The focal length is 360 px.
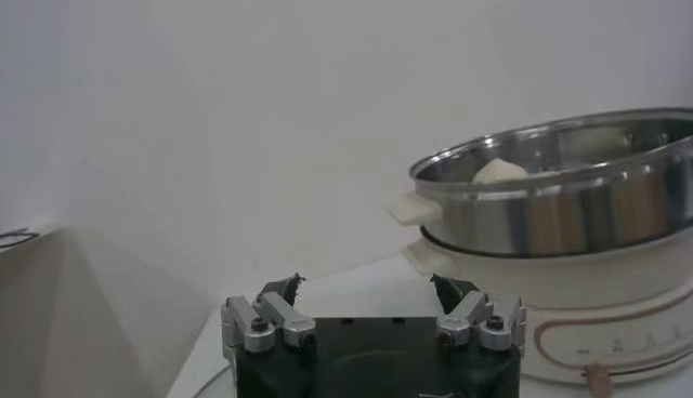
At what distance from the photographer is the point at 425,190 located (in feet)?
1.16

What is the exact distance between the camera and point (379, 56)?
664mm

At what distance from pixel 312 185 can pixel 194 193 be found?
22.8cm

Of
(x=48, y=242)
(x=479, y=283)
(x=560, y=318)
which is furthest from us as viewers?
(x=48, y=242)

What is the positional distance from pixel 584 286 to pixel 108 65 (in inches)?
29.89

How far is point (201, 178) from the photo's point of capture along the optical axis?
2.232ft

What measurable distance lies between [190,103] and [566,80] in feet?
2.40

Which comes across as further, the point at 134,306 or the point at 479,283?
the point at 134,306

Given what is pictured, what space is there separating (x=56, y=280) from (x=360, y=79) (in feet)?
2.33

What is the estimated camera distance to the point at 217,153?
0.67 metres

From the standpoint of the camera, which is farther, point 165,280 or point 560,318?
point 165,280

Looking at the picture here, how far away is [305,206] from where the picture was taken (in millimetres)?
716

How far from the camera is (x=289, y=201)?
2.330ft

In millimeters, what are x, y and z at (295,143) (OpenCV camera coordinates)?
(-103, -110, 685)

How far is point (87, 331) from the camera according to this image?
2.384 feet

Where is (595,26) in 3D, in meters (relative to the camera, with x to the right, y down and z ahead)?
(0.480, -0.338, 0.685)

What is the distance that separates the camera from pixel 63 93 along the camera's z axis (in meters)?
0.62
